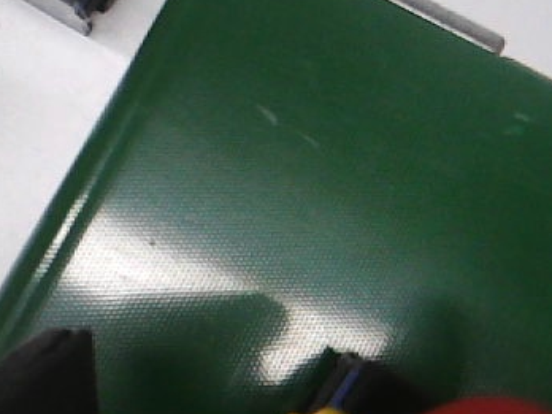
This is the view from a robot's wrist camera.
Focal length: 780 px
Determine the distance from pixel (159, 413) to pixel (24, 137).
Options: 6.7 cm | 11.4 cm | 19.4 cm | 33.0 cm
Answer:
11.4 cm
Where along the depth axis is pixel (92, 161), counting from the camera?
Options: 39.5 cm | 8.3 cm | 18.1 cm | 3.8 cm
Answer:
18.1 cm
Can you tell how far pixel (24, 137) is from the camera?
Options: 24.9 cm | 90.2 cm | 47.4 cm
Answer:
24.9 cm
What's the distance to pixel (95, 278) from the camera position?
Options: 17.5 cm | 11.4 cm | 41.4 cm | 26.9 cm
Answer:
17.5 cm
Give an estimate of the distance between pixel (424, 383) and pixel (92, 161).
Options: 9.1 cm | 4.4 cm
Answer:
9.1 cm
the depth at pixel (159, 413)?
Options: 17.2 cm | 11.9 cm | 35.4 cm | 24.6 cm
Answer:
17.2 cm
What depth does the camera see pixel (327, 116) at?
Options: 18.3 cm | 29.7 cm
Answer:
18.3 cm
